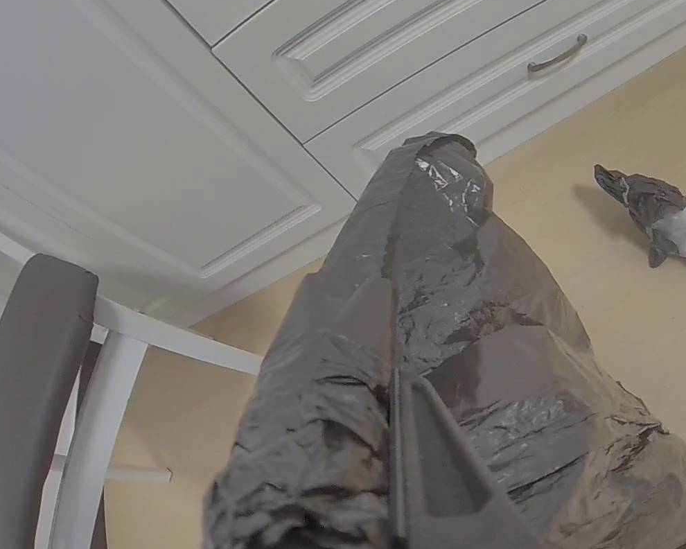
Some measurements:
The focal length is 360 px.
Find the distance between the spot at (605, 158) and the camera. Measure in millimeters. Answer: Looks like 479 millimeters.
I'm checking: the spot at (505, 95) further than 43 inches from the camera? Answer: no
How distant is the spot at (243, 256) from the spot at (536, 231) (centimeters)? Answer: Somewhere around 52.1 centimeters.
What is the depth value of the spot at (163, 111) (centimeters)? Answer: That's 39.9 centimeters.
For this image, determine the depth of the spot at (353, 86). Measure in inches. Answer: The camera is 16.5 inches from the spot at (353, 86).
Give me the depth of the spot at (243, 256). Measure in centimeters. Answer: The depth is 68.1 centimeters.
